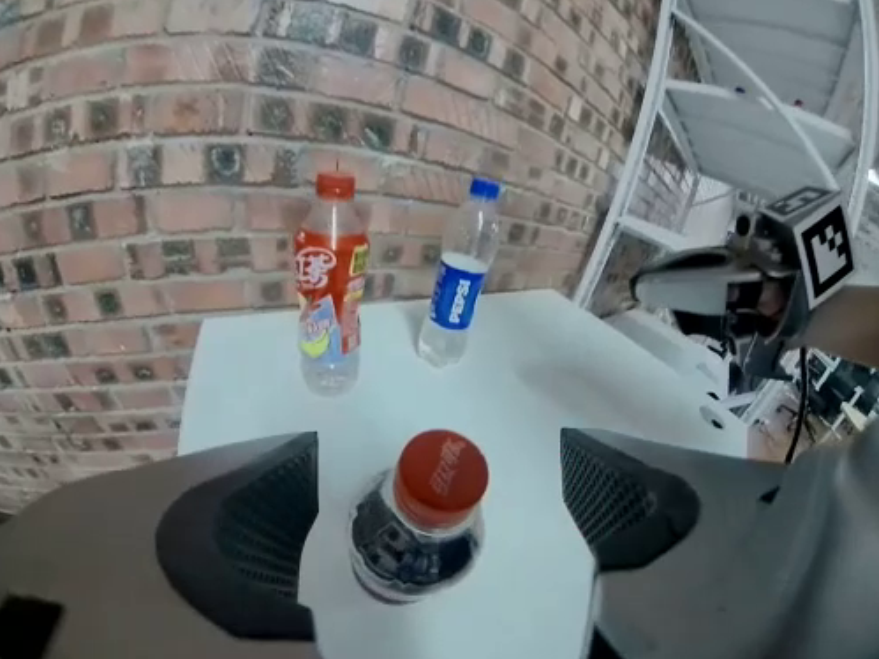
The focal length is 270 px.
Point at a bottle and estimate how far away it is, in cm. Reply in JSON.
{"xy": [471, 236], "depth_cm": 28.9}
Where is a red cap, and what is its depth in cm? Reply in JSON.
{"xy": [443, 471], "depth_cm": 7.3}
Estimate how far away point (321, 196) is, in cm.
19.1
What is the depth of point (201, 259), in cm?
29.2
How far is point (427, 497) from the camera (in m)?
0.07
